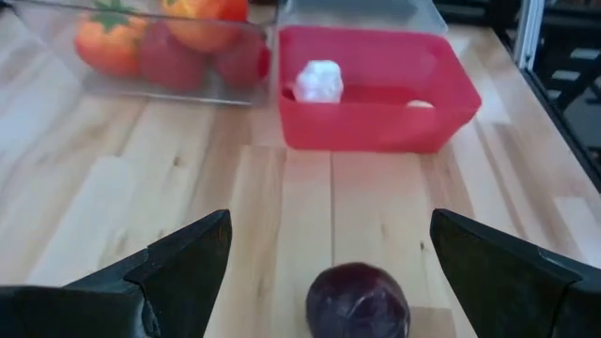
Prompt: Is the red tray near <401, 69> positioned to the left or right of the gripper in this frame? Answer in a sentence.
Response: To bring the tool in line with the red tray near <401, 69>, nudge it right.

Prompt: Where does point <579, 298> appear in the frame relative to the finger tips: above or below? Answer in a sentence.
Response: Point <579, 298> appears below the finger tips in the frame.

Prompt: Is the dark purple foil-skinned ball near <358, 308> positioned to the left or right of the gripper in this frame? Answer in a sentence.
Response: To bring the tool in line with the dark purple foil-skinned ball near <358, 308>, nudge it right.

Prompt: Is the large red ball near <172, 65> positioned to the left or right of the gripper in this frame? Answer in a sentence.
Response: To bring the tool in line with the large red ball near <172, 65>, nudge it left.

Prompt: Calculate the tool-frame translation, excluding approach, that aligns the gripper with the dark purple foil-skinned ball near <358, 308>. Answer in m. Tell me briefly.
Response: You'd move 0.021 m right and 0.077 m down.

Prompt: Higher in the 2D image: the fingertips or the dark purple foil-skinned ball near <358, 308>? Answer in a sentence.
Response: In the 2D image, the fingertips appear higher than the dark purple foil-skinned ball near <358, 308>.

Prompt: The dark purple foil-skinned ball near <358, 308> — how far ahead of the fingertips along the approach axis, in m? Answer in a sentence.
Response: To be level with the dark purple foil-skinned ball near <358, 308>, the gripper must still advance 0.040 m.

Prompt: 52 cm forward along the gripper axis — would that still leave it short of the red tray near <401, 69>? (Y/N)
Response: N

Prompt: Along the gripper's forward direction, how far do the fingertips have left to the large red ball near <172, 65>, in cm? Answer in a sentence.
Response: Moving straight along its axis, the tool tip reaches the level of the large red ball near <172, 65> after 21.5 cm.

